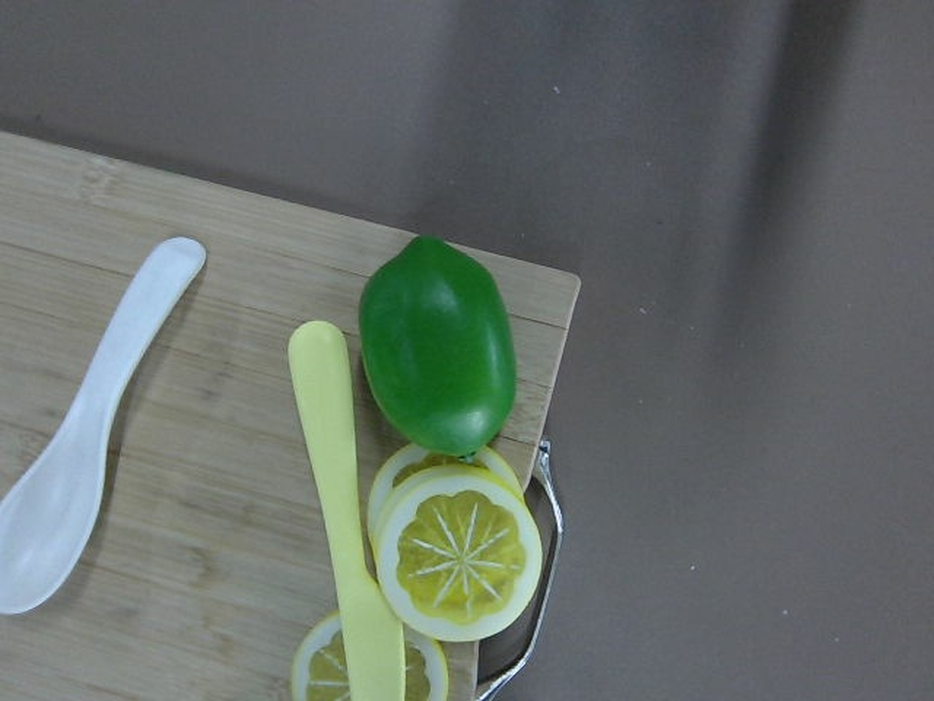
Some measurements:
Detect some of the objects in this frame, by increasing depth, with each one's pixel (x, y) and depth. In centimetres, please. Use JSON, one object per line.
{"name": "lemon slice", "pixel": [458, 552], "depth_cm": 22.8}
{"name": "lemon slice", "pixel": [410, 459], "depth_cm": 23.6}
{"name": "yellow plastic knife", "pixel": [317, 351], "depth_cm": 23.8}
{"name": "white spoon", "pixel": [47, 520], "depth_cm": 24.2}
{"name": "lemon slice", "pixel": [318, 672], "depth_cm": 24.3}
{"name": "wooden cutting board", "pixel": [202, 573], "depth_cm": 24.9}

